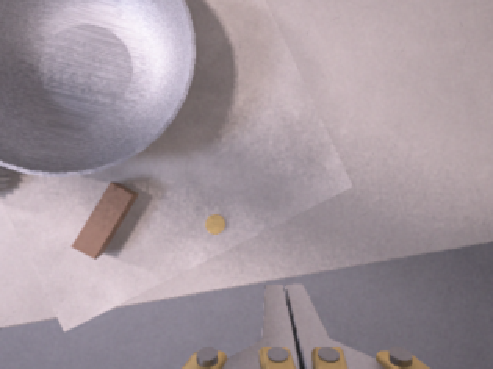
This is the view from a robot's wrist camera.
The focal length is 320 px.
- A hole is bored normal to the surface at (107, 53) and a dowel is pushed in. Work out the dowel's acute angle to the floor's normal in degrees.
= 0
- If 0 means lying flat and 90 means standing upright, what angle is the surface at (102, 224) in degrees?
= 1
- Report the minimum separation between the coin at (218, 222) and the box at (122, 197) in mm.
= 66
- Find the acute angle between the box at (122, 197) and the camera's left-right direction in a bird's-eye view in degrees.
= 60
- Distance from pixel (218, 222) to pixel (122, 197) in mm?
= 87
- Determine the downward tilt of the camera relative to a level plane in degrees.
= 83
